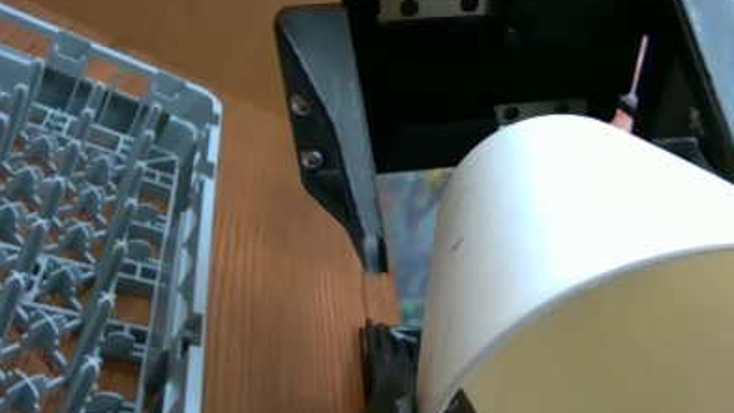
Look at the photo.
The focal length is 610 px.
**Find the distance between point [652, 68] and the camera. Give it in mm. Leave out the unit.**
194

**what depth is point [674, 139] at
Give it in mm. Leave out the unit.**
184

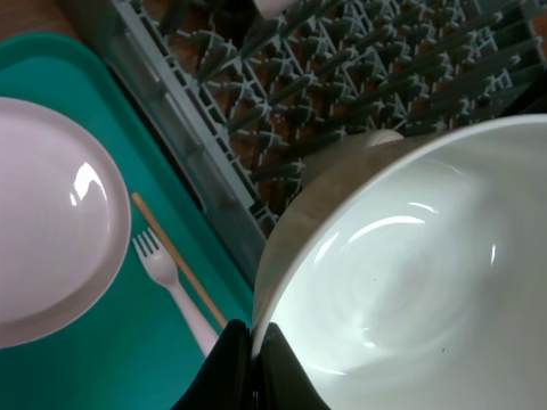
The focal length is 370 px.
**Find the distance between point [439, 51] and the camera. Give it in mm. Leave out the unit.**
460

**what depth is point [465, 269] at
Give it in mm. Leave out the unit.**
141

